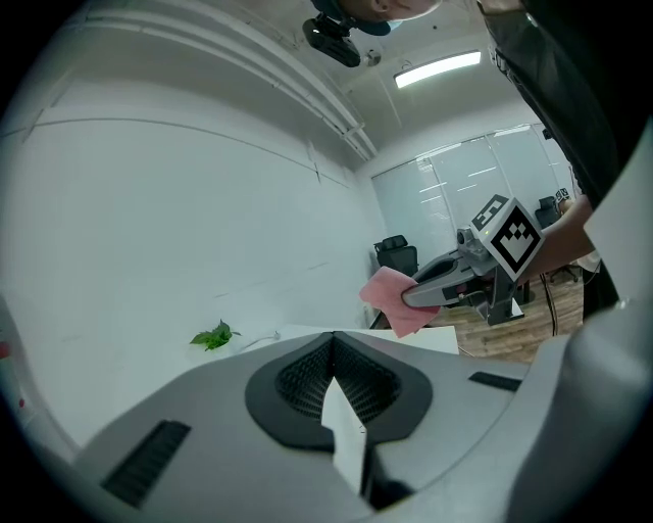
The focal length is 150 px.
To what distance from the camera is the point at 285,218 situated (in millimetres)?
1192

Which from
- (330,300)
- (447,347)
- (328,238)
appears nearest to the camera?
(447,347)

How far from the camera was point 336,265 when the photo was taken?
5.403 feet

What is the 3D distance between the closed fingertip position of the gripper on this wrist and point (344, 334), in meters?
0.009

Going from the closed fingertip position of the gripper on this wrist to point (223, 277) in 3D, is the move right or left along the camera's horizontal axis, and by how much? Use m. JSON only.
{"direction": "left", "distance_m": 0.579}

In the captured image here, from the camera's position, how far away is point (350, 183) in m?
2.577

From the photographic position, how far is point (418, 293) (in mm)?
188

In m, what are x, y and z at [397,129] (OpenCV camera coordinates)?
(1.274, -2.479, 2.244)

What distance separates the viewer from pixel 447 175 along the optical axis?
2.038m

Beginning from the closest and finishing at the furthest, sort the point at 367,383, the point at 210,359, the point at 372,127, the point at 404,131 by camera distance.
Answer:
the point at 367,383, the point at 210,359, the point at 404,131, the point at 372,127

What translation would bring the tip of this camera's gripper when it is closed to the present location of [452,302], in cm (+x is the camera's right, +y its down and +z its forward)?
(14.6, 0.0, 5.0)

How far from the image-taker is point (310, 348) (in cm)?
8.6

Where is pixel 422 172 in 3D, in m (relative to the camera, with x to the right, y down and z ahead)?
(1.646, -1.565, 2.264)

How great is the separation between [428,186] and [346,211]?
1.591m

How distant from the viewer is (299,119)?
5.605ft

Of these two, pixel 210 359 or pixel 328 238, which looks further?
pixel 328 238

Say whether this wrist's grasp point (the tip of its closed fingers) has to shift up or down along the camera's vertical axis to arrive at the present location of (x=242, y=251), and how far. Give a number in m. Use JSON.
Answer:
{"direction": "up", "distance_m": 0.105}

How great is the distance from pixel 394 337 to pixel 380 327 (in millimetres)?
1960

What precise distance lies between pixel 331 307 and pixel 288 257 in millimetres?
638

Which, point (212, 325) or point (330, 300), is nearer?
point (212, 325)

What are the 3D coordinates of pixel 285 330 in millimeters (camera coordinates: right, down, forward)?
(-270, 424, 864)

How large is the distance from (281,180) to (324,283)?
101.5 cm

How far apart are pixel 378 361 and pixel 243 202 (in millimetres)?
1114

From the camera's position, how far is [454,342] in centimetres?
40.2

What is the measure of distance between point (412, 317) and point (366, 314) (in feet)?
6.407

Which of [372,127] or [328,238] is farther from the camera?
[372,127]

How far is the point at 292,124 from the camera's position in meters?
1.540
